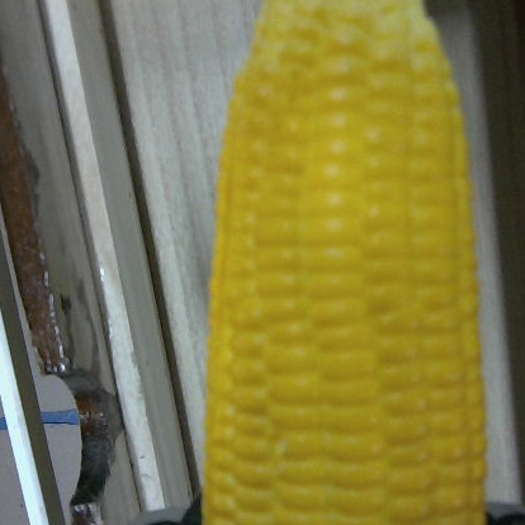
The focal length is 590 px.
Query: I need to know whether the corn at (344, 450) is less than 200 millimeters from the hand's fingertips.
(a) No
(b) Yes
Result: b
